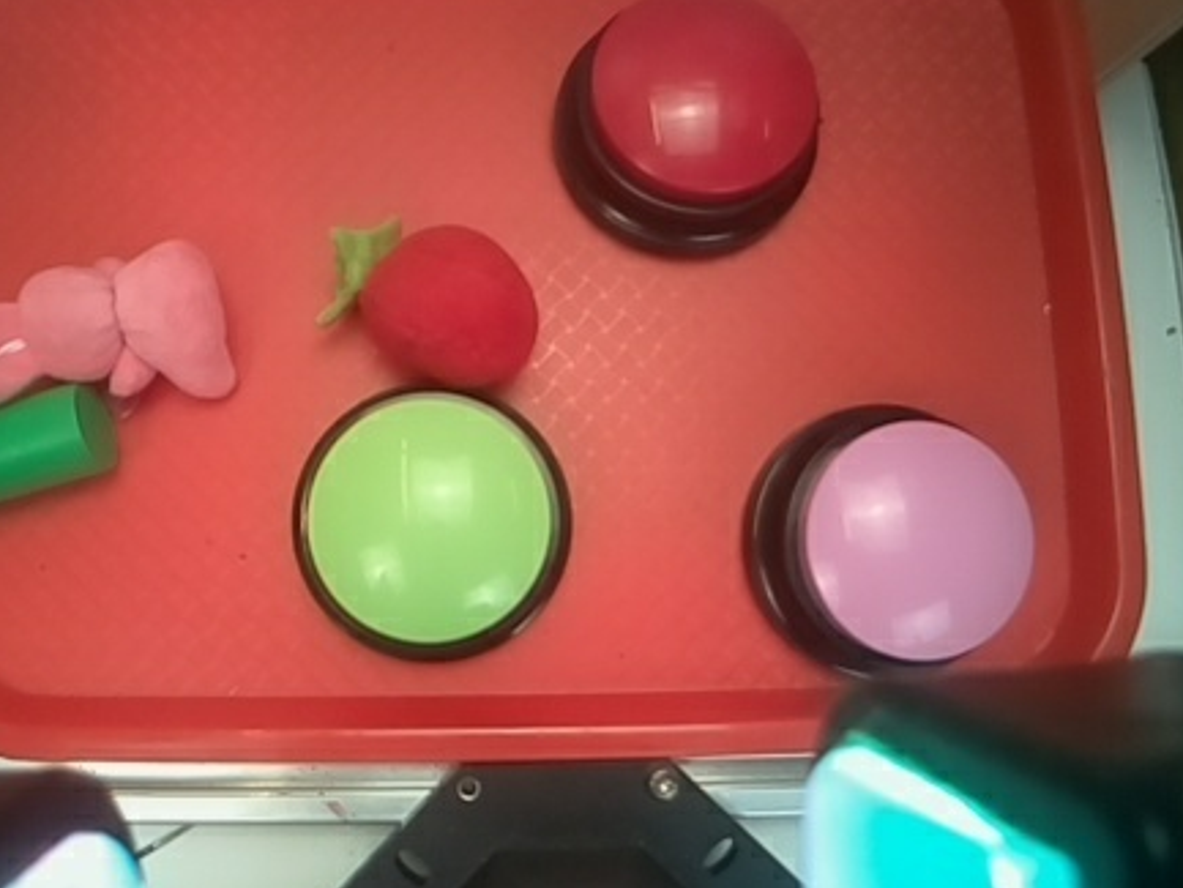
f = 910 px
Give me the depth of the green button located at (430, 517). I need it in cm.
~26.2cm.
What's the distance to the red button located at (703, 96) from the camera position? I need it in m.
~0.267m.
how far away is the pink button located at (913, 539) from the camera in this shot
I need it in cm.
~26.0cm.
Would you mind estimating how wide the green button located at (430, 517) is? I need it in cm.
~8.0cm.
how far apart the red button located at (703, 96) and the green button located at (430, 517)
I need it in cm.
~15.0cm.
